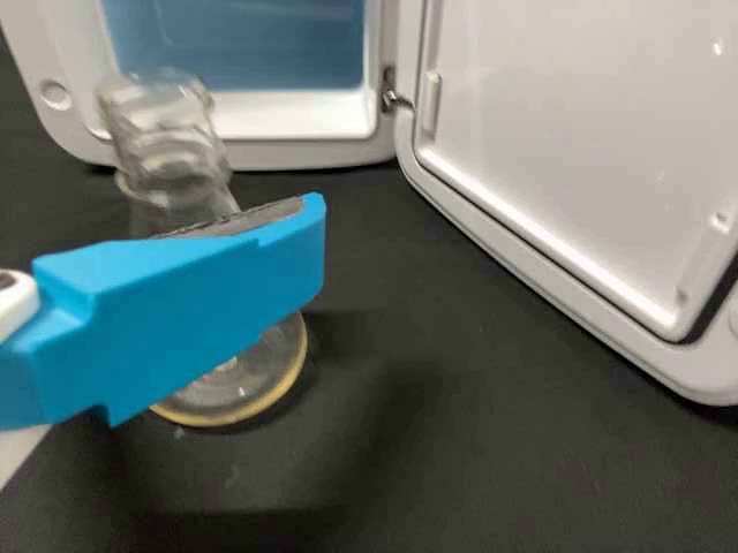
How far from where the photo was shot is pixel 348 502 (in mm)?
198

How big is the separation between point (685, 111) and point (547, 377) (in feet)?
0.420

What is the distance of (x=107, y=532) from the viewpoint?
190mm

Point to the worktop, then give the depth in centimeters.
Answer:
(462,438), 22.0 centimeters

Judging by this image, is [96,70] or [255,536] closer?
[255,536]

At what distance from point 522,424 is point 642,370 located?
7.3cm

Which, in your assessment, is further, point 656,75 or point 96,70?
point 96,70

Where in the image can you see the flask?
(156, 127)

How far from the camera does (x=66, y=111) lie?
35.0cm

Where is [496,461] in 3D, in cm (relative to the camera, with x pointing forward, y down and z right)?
(21.2, 7.7, 5.5)

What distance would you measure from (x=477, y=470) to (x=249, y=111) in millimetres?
324

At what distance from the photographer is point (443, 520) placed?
0.194 meters

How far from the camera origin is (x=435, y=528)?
19.2 centimetres

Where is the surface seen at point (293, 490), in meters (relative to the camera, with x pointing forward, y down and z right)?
(0.202, 0.085, -0.028)

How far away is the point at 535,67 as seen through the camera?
248 millimetres

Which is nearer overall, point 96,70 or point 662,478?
point 662,478

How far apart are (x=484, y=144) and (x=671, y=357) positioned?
0.488ft

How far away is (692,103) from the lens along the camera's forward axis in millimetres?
189

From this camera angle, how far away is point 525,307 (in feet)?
0.928
